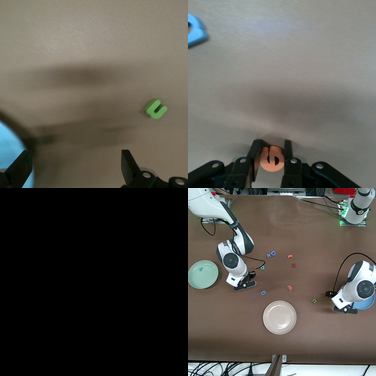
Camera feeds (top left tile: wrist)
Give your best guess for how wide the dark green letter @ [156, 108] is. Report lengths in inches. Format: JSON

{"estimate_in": 1.0}

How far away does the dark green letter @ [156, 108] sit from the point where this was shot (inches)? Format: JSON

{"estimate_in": 8.5}

